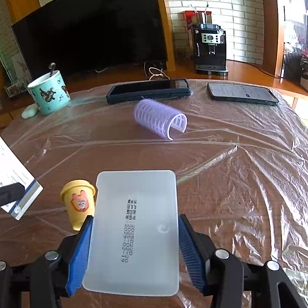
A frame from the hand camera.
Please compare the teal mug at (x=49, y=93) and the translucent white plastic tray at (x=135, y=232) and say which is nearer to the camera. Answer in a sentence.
In the depth comparison of the teal mug at (x=49, y=93) and the translucent white plastic tray at (x=135, y=232), the closer one is the translucent white plastic tray.

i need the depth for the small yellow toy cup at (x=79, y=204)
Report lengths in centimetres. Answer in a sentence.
In camera coordinates, the small yellow toy cup at (x=79, y=204) has a depth of 15.2 cm.

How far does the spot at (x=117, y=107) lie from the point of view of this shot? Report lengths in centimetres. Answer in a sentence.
Seen from the camera, the spot at (x=117, y=107) lies at a depth of 32.1 cm.

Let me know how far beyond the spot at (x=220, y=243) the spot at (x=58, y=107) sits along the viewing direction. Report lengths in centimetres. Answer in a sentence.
The difference in camera distance, the spot at (x=58, y=107) minus the spot at (x=220, y=243), is 23.0 cm.

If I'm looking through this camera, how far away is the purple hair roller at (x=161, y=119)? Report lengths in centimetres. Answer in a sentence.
The z-distance from the camera to the purple hair roller at (x=161, y=119) is 23.0 cm.

